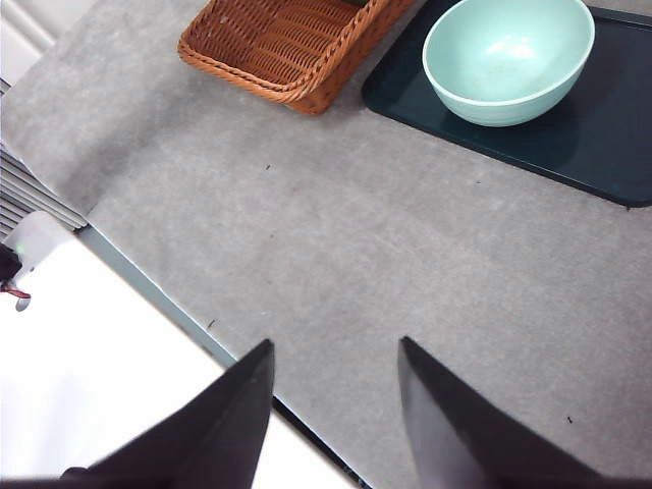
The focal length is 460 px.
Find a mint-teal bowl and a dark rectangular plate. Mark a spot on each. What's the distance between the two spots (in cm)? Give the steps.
Mint-teal bowl: at (507, 56), depth ≈ 39.3 cm
Dark rectangular plate: at (601, 143), depth ≈ 34.1 cm
Offset in the image plane ≈ 9.9 cm
Depth offset = 39.3 − 34.1 = 5.2 cm
Distance = √(offset in the image plane² + depth offset²) = √(9.9² + 5.2²) = 11.2 cm
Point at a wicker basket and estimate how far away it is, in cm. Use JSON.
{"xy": [275, 46], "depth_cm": 51.0}
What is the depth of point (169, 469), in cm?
6.8
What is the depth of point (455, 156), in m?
0.384
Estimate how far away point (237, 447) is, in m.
0.091
